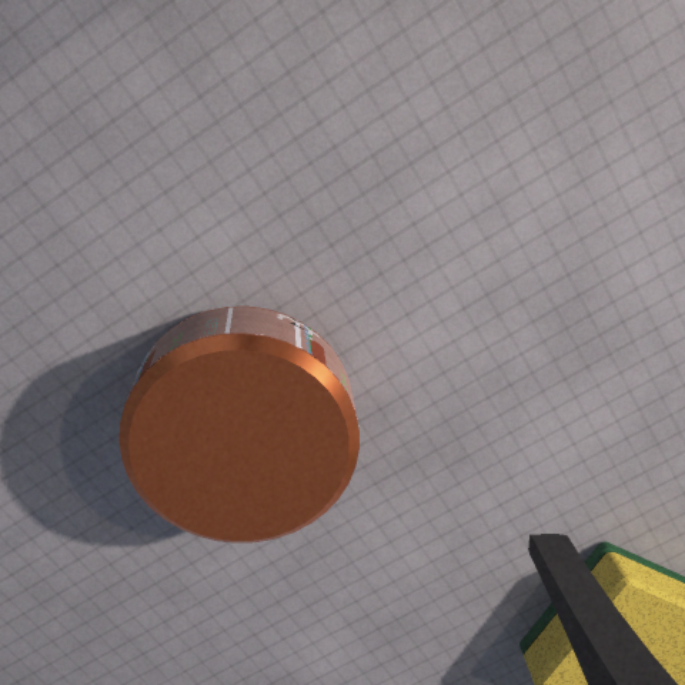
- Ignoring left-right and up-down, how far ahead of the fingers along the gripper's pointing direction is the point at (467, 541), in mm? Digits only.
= 156
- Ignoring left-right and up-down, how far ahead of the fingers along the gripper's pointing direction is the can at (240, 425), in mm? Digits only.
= 113
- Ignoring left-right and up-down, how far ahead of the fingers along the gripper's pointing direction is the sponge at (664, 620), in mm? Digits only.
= 134
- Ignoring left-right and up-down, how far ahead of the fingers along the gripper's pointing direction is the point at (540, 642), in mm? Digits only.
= 149
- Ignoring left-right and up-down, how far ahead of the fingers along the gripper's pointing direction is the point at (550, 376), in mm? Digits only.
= 151
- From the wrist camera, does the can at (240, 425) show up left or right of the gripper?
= left
